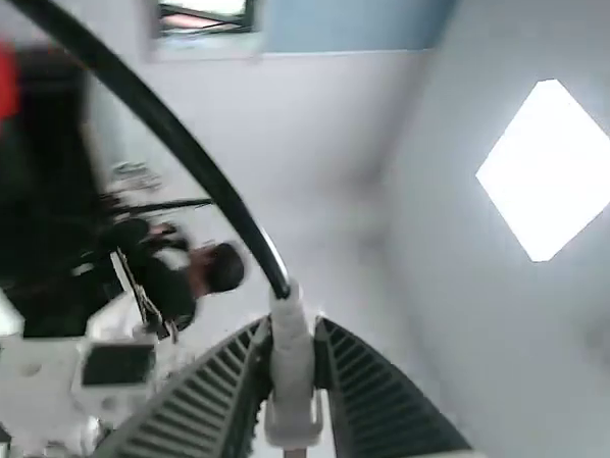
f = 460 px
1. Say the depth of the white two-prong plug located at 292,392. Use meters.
0.12
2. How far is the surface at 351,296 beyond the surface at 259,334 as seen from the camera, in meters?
3.08
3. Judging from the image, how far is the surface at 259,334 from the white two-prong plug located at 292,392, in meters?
0.02
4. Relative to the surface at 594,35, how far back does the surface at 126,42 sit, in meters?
0.53
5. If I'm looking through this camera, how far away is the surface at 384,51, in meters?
2.55
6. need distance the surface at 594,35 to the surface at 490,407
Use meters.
1.84
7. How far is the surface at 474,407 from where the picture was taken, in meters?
2.59
